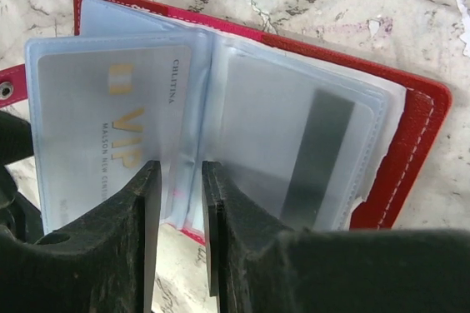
Q1. Determine the left-right offset of the red card holder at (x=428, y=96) from the fingertips. Measure in millimeters.
A1. Around 70 millimeters right.

